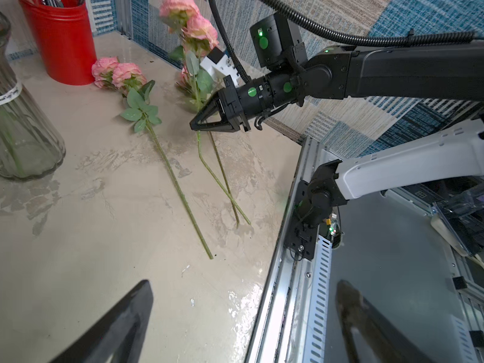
**Is the vase positioned to the left or right of the gripper in this frame? Reply in plain English.**
Pretty sure it's left.

**how far is the vase in front of gripper along the direction its pointing
Reply in plain English.**
Still 0.21 m.

